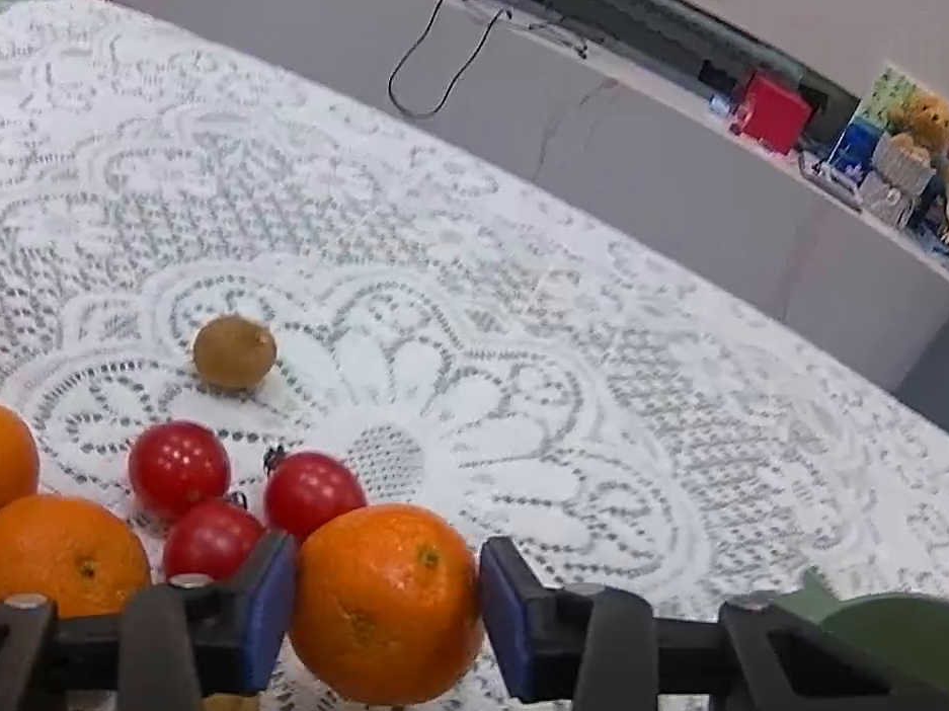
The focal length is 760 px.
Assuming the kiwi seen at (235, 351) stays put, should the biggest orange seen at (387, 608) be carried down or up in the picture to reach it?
up

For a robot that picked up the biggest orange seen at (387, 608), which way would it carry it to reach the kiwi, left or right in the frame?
left

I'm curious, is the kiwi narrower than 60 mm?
yes

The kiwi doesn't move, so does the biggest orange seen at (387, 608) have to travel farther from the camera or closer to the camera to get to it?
farther

